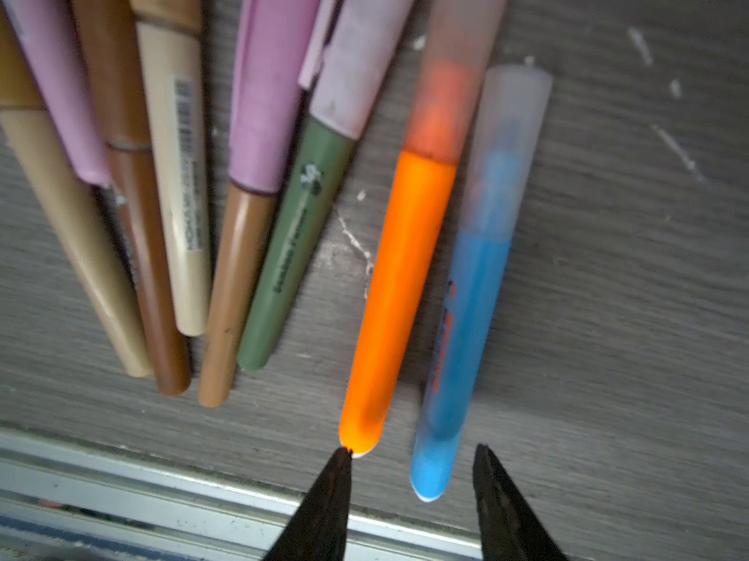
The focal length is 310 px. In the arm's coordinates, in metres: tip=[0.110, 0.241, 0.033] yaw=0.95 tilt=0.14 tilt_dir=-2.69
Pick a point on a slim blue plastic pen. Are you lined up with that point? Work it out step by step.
Slim blue plastic pen: at (471, 300)
Spot straight below the gripper: (418, 422)
Offset right in the picture ~ 0.015 m
Offset up in the picture ~ 0.045 m
Picture right, in the arm's axes = (cos(yaw), sin(yaw)) = (cos(0.95), sin(0.95)) = (0.582, 0.813)
Picture up, in the arm's axes = (-sin(yaw), cos(yaw)) = (-0.813, 0.582)
Move = offset right * picture right + offset up * picture up = 0.015 * (0.582, 0.813) + 0.045 * (-0.813, 0.582) = (-0.028, 0.038) m
Target = tip + move = (0.110, 0.241) + (-0.028, 0.038) = (0.082, 0.279) m
Distance to move = sqrt((-0.028)**2 + 0.038**2) = 0.047 m
Lined up (within 0.02 m)? 0.047 >= 0.02, so no
